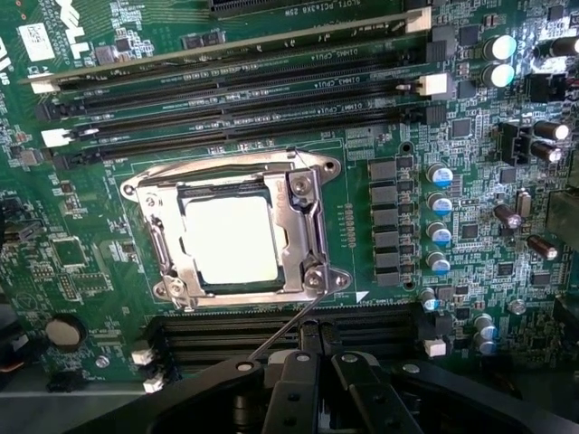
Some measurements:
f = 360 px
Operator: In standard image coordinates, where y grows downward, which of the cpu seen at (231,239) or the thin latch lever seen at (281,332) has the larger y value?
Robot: The thin latch lever
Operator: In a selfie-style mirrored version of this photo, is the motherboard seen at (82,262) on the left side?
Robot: No
